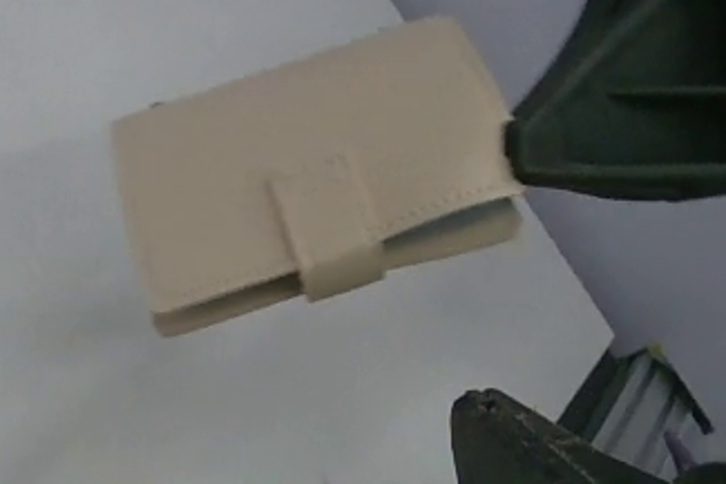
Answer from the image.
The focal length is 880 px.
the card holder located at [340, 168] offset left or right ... right: 3.0 centimeters
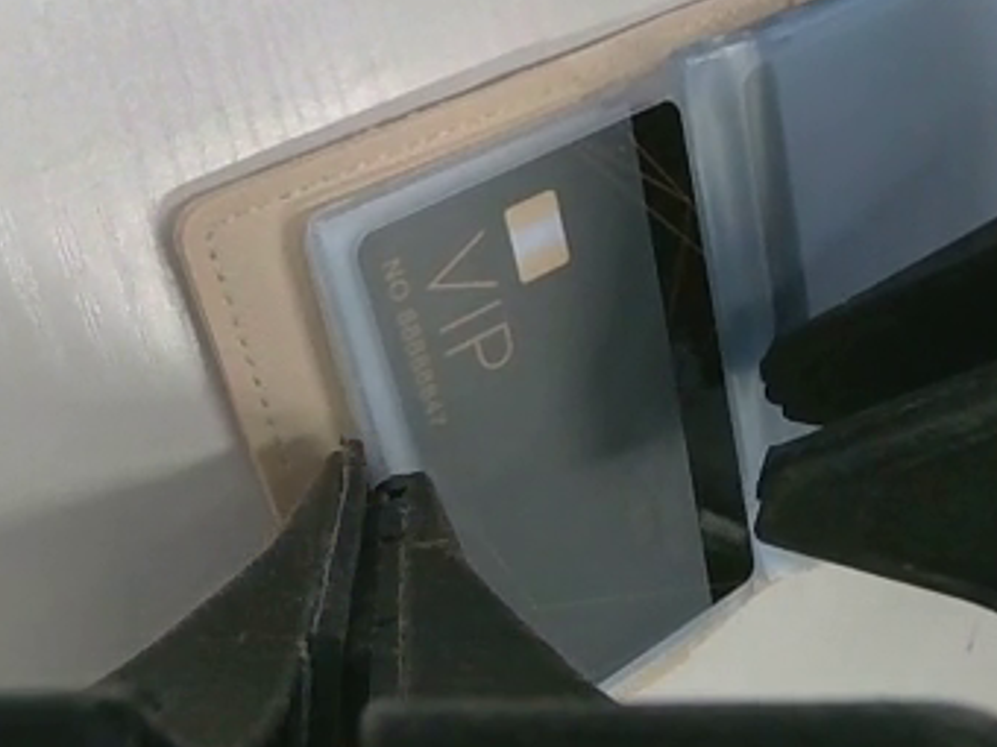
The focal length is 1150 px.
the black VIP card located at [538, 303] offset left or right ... right: 2.0 centimeters
